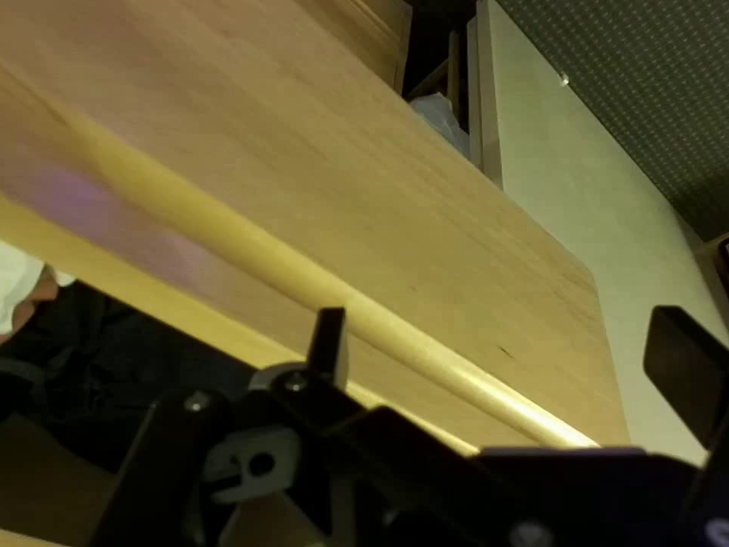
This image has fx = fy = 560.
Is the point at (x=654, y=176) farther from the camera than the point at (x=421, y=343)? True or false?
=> true
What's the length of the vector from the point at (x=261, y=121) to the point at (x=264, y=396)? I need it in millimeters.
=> 154 mm
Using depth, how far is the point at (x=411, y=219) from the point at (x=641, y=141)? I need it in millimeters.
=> 1463 mm
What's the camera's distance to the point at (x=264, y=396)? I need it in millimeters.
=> 117 mm
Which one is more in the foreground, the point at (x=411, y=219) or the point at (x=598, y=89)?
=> the point at (x=411, y=219)
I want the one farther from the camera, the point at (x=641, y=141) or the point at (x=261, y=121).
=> the point at (x=641, y=141)
